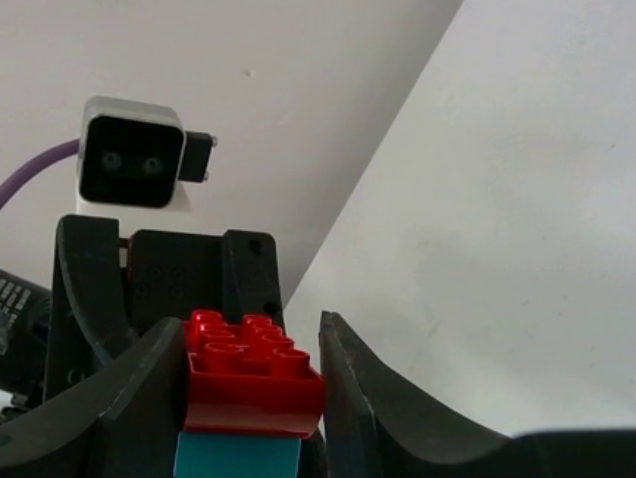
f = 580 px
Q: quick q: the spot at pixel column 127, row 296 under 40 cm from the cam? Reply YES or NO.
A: YES
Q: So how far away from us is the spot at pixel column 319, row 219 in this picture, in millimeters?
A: The camera is 772 mm from the spot at pixel column 319, row 219.
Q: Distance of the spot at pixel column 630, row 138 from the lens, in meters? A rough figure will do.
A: Approximately 0.36 m.
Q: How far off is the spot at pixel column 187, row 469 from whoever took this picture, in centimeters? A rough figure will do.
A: I'd estimate 12 cm.
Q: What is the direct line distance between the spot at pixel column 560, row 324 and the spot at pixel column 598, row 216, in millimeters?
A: Estimated: 68 mm.
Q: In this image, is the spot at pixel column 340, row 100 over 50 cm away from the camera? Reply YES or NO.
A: YES
